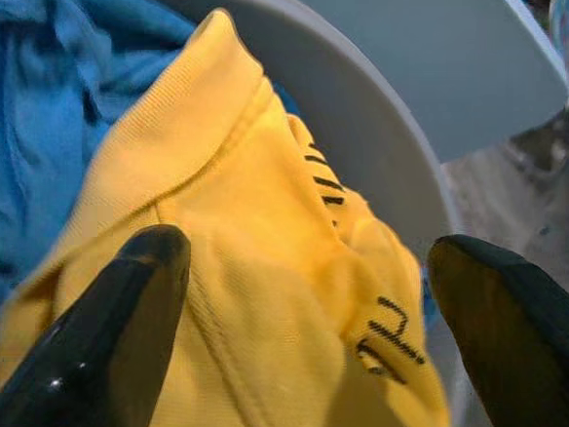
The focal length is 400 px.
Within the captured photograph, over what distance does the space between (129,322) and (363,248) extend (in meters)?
0.12

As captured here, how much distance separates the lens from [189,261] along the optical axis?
0.10 metres

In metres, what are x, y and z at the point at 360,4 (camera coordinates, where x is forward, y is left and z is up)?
(0.260, -0.050, 0.136)

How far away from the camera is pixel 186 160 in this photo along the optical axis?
14.2 centimetres

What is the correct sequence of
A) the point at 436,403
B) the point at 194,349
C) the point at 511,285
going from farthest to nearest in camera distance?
the point at 436,403
the point at 194,349
the point at 511,285

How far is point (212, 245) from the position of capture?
112 mm

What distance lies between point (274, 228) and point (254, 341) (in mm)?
58

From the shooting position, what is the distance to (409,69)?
299 millimetres

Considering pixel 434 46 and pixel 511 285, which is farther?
pixel 434 46

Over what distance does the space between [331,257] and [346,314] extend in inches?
0.96

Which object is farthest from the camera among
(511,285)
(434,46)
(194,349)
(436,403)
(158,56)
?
(434,46)

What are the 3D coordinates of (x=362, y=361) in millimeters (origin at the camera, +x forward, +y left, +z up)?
(124, -25, -47)

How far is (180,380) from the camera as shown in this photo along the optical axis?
0.10 meters

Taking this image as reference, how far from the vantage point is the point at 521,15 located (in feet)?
0.83

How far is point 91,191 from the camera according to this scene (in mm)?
127

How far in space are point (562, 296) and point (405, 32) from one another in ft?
0.82

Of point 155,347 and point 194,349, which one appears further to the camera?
point 194,349

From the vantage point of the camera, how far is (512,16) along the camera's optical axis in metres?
0.25

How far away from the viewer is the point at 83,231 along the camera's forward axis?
0.12 m

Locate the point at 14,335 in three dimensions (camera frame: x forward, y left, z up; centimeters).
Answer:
(10.6, 7.3, -3.3)

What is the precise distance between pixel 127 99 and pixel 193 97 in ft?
0.09

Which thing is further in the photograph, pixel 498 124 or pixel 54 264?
pixel 498 124

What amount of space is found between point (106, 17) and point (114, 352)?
0.14 meters
